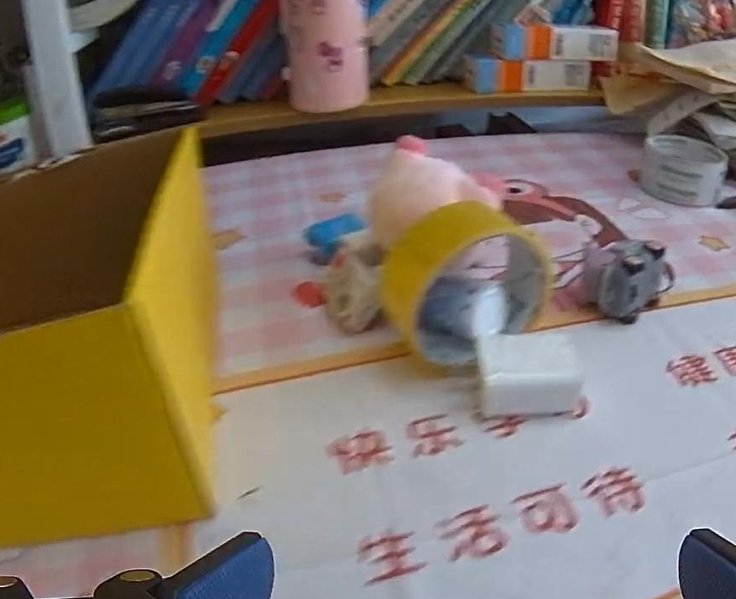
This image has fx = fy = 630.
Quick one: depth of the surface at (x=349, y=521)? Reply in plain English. The estimated depth of the surface at (x=349, y=521) from the camera is 0.27 metres.
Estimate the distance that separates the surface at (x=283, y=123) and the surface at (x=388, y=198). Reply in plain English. Straight-line distance, the surface at (x=283, y=123) to the surface at (x=388, y=198): 0.33 metres.
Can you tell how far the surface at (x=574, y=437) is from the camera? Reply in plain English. The surface at (x=574, y=437) appears at a camera distance of 0.30 metres.
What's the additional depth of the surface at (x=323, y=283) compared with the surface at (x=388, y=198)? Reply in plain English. Along the viewing axis, the surface at (x=323, y=283) lies beyond the surface at (x=388, y=198) by 0.06 metres.
